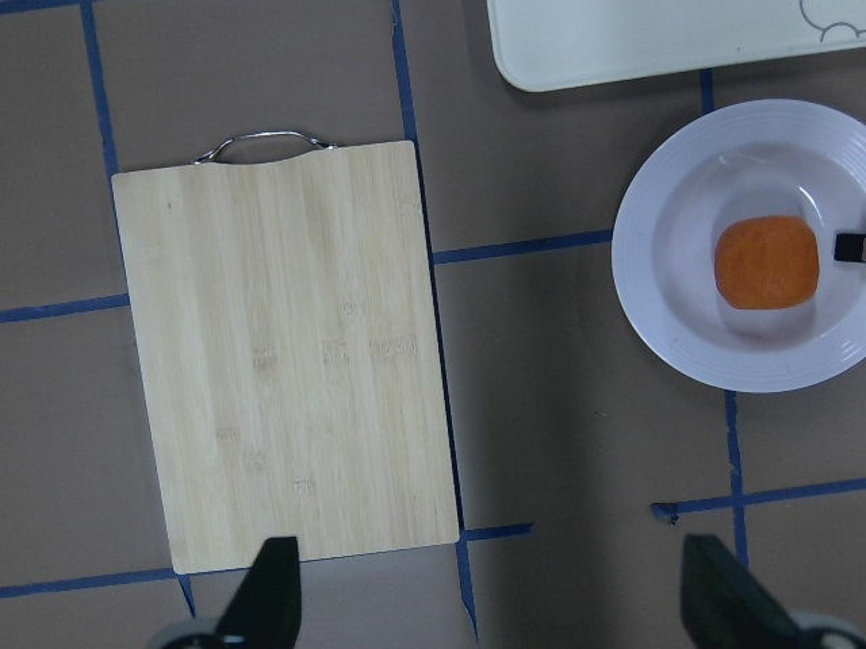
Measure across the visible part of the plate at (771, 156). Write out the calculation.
Real size ≈ 22.3 cm
Opposite edges: (738, 104), (738, 390)
Apparent size = 390 − 104 = 286 px
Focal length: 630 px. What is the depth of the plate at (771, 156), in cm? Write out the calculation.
Depth = focal length × real size / apparent size = 630 × 22.3 / 286 = 49.1 cm
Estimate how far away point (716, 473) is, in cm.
53.5
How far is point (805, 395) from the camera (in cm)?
53.0
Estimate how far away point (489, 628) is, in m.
0.55
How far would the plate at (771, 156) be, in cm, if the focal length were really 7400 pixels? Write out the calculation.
Depth = focal length × real size / apparent size = 7400 × 22.3 / 286 = 577.0 cm
